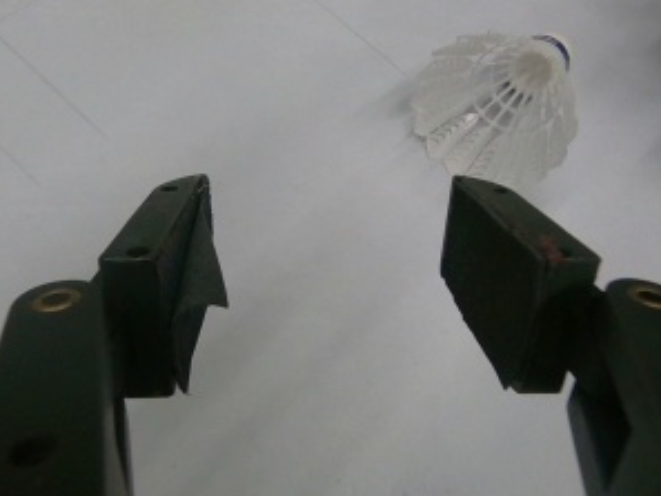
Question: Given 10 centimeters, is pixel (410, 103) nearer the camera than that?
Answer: Nope

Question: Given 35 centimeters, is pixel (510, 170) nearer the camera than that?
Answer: Yep

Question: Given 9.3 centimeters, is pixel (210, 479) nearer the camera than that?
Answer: Nope

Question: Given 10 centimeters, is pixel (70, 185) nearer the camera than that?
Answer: Nope

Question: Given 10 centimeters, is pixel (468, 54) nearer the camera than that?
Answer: Nope

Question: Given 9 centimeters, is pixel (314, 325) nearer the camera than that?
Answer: Nope

